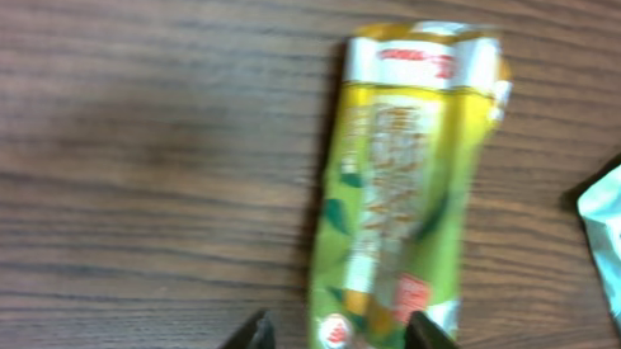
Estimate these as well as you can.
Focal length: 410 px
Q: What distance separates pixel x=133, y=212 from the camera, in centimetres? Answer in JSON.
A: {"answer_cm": 15.2}
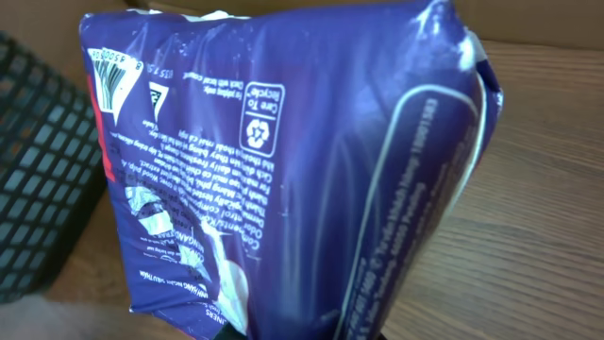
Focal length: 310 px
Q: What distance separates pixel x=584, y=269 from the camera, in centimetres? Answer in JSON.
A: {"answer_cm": 31.3}
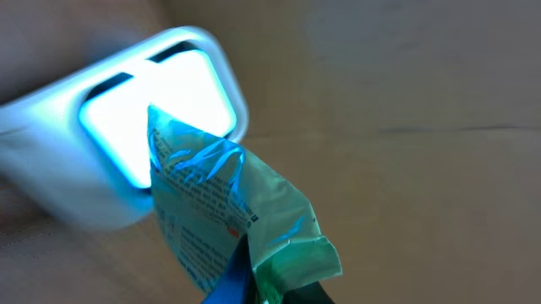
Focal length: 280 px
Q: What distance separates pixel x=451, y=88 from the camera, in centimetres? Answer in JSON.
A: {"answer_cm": 19.9}
